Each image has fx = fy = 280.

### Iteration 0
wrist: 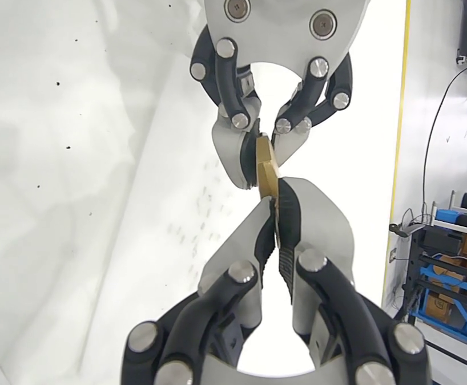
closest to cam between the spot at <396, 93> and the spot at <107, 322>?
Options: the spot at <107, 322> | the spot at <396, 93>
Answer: the spot at <107, 322>
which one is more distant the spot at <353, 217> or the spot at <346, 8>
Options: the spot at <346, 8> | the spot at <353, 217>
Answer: the spot at <353, 217>
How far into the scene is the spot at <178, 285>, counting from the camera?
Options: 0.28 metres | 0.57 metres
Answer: 0.28 metres
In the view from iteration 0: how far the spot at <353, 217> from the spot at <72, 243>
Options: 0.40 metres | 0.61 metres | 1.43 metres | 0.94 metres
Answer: 0.40 metres
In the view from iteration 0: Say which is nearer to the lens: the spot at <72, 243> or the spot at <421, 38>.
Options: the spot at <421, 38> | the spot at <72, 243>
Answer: the spot at <72, 243>

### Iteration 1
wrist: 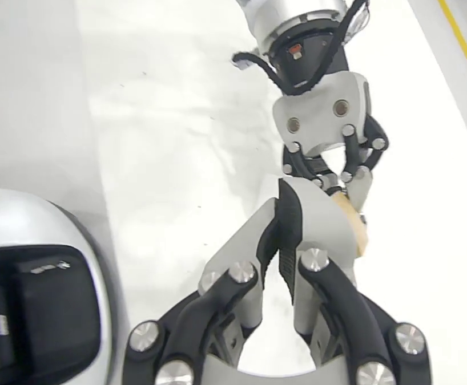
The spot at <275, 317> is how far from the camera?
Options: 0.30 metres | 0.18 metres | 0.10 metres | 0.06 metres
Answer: 0.30 metres

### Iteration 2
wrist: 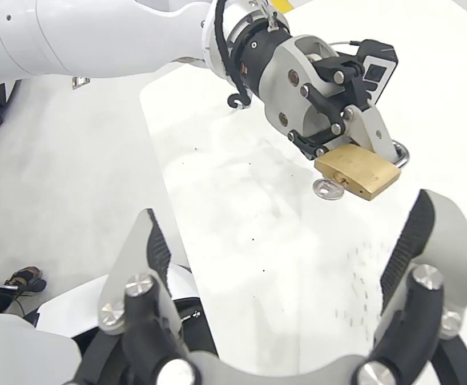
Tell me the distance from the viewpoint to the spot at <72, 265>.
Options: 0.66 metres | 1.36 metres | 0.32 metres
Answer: 1.36 metres
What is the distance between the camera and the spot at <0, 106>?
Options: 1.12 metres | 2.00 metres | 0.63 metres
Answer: 2.00 metres
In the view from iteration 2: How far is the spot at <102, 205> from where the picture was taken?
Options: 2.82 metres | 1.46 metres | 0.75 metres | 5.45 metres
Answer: 1.46 metres

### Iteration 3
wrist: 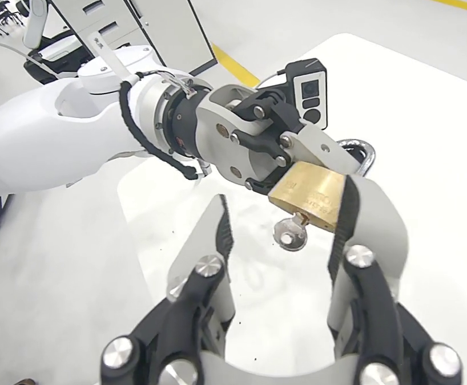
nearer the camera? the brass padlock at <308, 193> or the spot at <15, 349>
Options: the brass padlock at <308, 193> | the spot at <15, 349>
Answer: the brass padlock at <308, 193>
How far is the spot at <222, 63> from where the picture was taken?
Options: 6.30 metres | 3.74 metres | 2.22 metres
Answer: 2.22 metres
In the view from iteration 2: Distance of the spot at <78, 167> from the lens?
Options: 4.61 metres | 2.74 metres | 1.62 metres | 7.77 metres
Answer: 1.62 metres
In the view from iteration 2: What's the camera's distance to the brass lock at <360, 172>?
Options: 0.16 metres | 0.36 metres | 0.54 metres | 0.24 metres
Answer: 0.16 metres
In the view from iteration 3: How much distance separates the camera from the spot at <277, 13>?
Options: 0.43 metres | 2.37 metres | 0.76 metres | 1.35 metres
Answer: 2.37 metres
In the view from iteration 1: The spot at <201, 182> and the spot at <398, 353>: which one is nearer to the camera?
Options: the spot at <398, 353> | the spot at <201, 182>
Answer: the spot at <398, 353>
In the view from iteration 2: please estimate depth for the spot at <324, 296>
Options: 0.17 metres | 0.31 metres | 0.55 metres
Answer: 0.31 metres
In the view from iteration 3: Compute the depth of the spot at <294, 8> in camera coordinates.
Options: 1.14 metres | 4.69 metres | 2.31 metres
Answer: 2.31 metres
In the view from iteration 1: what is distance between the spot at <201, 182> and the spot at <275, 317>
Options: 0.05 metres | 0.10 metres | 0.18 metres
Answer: 0.18 metres
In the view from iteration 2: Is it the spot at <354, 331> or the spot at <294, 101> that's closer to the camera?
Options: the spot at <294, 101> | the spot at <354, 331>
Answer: the spot at <294, 101>
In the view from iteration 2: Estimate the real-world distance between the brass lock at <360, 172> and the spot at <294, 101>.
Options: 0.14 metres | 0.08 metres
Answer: 0.08 metres
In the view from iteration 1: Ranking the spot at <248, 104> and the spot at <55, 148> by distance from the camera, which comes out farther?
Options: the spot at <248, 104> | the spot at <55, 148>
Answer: the spot at <248, 104>
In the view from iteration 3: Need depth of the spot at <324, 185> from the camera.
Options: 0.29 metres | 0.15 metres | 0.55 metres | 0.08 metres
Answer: 0.15 metres
